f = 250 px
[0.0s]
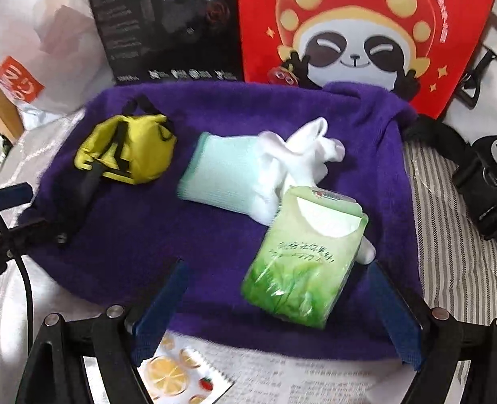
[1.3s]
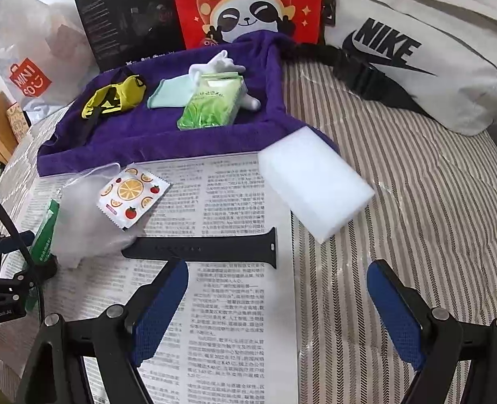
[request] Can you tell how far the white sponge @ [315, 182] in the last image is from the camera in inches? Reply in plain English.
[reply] The white sponge @ [315, 182] in the last image is at a depth of 6.6 in.
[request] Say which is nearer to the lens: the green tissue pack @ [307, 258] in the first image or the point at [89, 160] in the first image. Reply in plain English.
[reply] Between the green tissue pack @ [307, 258] in the first image and the point at [89, 160] in the first image, the lens is nearest to the green tissue pack @ [307, 258] in the first image.
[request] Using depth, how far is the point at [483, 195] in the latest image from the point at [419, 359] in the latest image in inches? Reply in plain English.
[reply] The distance of the point at [483, 195] in the latest image from the point at [419, 359] in the latest image is about 9.2 in.
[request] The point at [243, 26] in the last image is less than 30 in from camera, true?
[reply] Yes
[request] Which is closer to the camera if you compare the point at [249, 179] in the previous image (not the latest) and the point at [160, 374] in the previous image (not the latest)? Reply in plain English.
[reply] Out of the point at [249, 179] in the previous image (not the latest) and the point at [160, 374] in the previous image (not the latest), closest to the camera is the point at [160, 374] in the previous image (not the latest).
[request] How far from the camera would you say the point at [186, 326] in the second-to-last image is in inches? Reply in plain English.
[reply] The point at [186, 326] in the second-to-last image sits 4.7 in from the camera.
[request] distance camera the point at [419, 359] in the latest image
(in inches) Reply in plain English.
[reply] The z-distance from the camera to the point at [419, 359] in the latest image is 2.0 in.
